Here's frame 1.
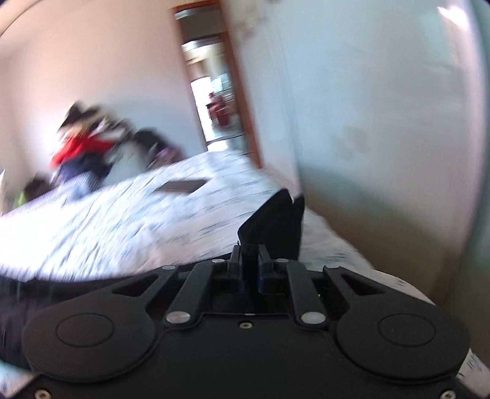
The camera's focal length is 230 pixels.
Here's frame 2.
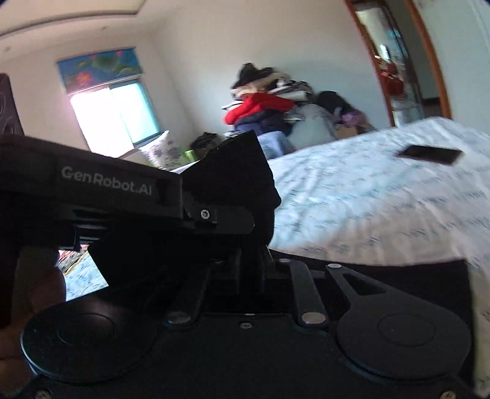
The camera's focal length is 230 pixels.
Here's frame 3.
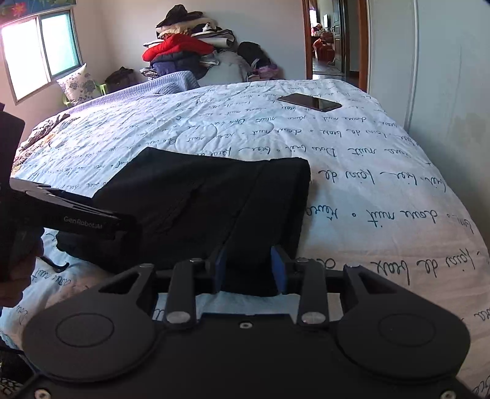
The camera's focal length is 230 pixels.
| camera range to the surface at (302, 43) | 2.05 m |
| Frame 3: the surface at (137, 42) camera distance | 2.25 m |
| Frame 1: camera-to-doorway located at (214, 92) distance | 4.23 m |
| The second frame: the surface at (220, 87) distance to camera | 2.80 m |
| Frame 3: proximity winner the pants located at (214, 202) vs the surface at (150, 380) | The surface at (150, 380) |
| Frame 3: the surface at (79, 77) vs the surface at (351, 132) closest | The surface at (351, 132) |
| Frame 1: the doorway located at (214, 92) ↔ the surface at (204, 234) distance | 4.51 m |
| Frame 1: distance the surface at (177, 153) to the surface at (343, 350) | 2.62 m |
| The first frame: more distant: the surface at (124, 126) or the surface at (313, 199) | The surface at (124, 126) |
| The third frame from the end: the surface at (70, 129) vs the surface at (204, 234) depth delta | 1.44 m |
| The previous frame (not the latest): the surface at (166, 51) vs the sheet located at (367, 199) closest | The sheet located at (367, 199) |
